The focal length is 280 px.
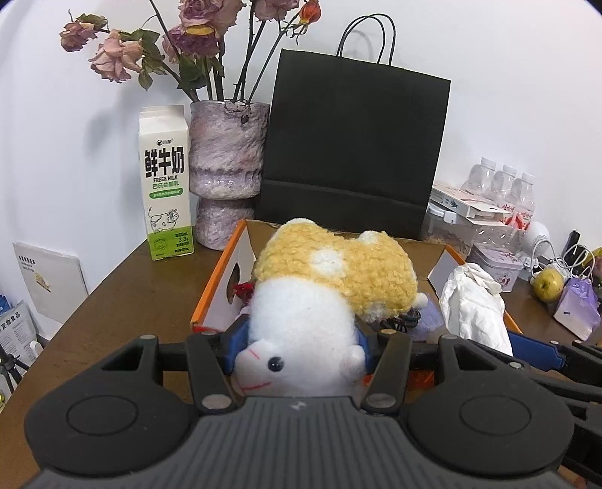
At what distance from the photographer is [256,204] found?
42.6 cm

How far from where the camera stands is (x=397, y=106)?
1.113 feet

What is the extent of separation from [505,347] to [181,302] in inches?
13.32

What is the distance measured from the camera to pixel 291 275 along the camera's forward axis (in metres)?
0.13

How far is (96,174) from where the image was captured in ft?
1.69

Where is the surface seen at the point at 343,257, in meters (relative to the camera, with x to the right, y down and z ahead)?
(0.022, 0.004, 0.143)

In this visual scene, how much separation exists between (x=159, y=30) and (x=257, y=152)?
35.2cm

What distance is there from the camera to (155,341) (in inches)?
3.47

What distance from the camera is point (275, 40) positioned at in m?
0.39

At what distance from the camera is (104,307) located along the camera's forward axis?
0.952 feet

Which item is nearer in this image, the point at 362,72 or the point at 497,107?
the point at 362,72

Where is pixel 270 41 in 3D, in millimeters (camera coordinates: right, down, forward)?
(-52, -369, 392)

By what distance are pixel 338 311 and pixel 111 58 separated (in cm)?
35.9

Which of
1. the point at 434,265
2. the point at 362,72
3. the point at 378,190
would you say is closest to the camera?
the point at 362,72

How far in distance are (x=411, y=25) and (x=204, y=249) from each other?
55.6cm

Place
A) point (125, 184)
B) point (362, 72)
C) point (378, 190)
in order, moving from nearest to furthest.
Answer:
point (362, 72) → point (378, 190) → point (125, 184)

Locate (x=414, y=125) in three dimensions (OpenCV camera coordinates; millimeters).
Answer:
(162, -178, 345)

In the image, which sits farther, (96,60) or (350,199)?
(350,199)

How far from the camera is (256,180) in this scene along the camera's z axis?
0.41 meters

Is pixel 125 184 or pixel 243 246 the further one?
pixel 125 184

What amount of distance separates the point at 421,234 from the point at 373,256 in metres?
0.32

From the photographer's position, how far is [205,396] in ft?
0.20

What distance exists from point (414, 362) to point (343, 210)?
1.090ft
